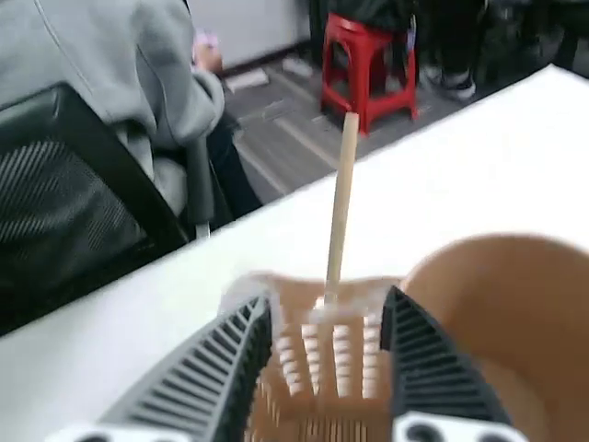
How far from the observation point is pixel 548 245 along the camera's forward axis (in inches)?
5.64

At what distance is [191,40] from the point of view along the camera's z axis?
708 mm

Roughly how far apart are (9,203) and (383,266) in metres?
0.447

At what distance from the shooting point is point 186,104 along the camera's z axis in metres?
0.741

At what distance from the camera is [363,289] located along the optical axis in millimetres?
191

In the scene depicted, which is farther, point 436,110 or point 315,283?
point 436,110

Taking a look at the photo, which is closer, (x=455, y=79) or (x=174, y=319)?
(x=174, y=319)

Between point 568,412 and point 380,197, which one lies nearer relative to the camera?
point 568,412

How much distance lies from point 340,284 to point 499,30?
2.157m

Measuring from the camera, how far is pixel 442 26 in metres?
1.795

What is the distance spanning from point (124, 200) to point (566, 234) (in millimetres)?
414

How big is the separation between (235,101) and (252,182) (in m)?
0.645

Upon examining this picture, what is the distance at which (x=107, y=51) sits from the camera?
1.914ft

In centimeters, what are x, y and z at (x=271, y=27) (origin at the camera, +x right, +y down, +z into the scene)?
(-11.6, -99.6, 213.6)

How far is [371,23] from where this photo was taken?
4.989 ft

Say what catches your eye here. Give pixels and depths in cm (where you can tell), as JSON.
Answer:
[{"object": "basket", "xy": [313, 363], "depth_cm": 24.3}, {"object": "cups", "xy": [501, 304], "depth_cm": 17.4}, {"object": "wooden chopstick", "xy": [340, 207]}]

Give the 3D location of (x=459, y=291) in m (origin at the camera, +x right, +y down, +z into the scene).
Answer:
(0.070, 0.029, 0.176)

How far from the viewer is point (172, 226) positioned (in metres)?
0.497
